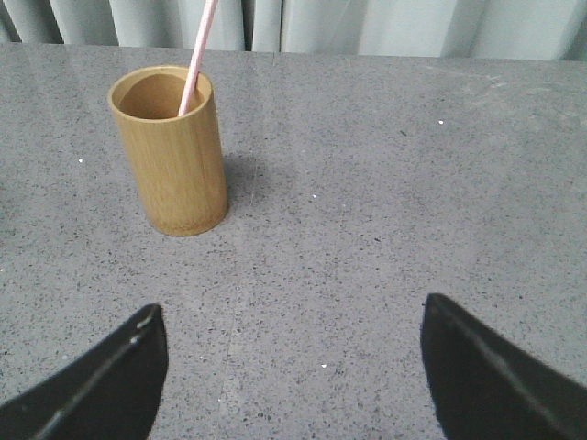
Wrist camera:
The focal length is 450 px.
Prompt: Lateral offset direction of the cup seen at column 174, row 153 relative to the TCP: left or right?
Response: Left.

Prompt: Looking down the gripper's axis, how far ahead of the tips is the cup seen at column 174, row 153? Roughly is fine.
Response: 0.24m.

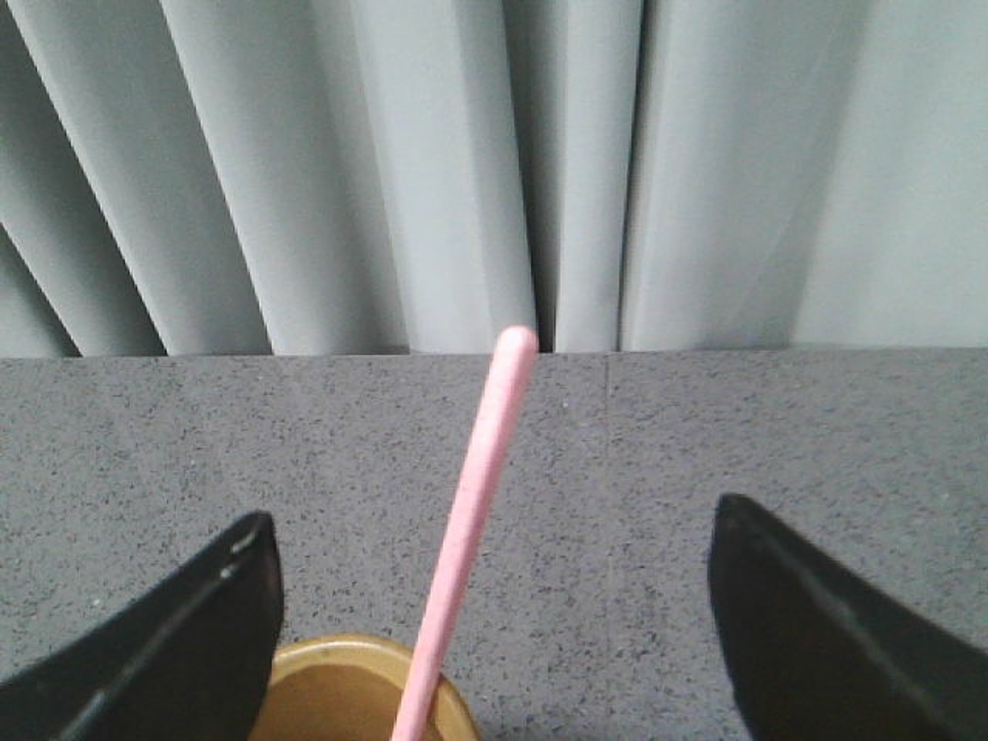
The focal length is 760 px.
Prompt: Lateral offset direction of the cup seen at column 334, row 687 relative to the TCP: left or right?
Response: Left.

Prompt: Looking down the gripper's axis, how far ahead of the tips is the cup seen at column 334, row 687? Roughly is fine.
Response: 0.06m.

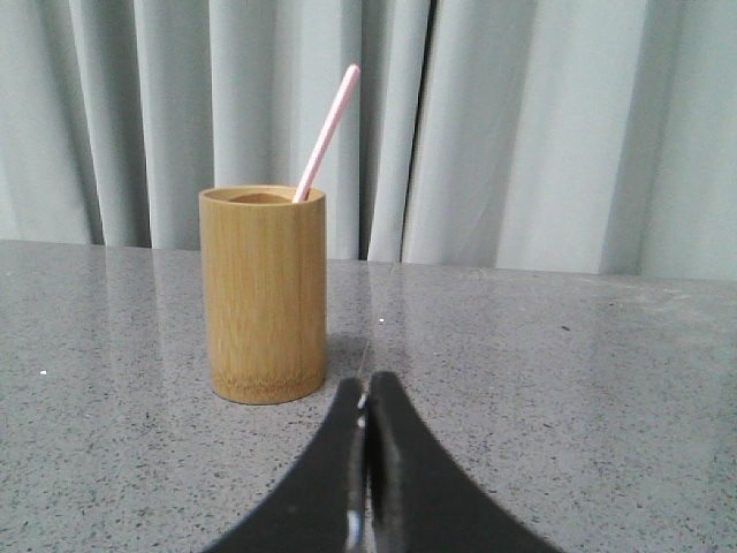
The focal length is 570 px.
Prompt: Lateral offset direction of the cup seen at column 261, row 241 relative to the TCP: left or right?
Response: Left.

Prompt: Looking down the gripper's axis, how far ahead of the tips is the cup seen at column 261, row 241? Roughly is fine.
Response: 0.21m.

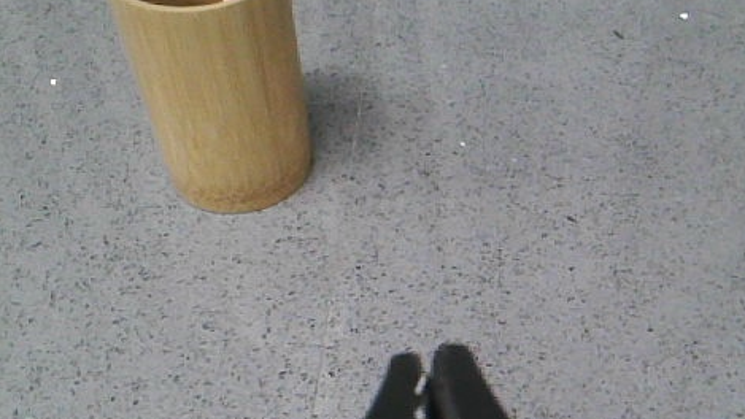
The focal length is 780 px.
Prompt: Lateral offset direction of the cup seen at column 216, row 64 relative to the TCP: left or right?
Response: Left.

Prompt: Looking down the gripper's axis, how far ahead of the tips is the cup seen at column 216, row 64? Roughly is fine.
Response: 0.24m.

